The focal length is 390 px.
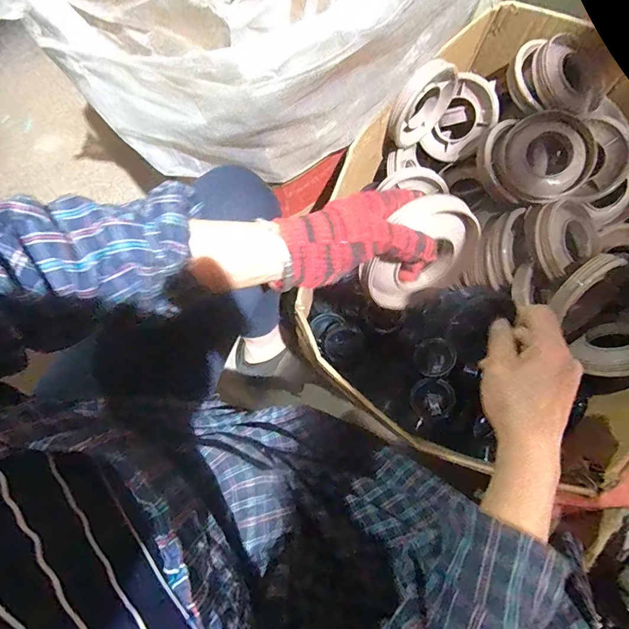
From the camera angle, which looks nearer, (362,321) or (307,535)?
(307,535)

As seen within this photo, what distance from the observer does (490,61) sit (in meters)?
0.669

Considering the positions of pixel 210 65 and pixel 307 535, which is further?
pixel 307 535

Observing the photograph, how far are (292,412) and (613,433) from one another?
16.15 inches

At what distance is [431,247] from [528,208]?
34.2cm

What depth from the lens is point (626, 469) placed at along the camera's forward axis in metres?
0.433

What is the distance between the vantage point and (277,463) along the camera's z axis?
455mm

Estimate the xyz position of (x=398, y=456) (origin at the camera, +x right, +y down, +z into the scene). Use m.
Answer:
(0.108, 0.183, 0.503)

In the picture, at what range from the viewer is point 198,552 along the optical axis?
23.5cm

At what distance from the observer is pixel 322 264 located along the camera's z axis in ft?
1.069

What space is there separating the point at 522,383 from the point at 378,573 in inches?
8.49

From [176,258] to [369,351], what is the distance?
44.4cm

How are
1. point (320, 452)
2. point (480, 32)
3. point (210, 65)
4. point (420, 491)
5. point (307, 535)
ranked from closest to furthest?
point (210, 65), point (307, 535), point (420, 491), point (320, 452), point (480, 32)

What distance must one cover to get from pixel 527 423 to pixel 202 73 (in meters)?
0.399

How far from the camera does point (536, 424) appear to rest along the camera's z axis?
11.73 inches

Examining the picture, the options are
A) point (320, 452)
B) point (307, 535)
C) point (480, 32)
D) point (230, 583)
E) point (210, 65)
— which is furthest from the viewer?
point (480, 32)

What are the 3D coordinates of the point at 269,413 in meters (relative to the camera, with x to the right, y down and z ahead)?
(-0.060, 0.132, 0.522)

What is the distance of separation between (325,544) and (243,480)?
101 mm

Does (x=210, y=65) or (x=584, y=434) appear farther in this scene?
(x=584, y=434)

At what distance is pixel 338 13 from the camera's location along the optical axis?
343 millimetres

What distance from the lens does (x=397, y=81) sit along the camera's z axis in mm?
501

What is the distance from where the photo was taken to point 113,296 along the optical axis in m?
0.288

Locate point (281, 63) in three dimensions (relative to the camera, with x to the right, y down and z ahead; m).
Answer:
(-0.030, -0.222, 0.345)
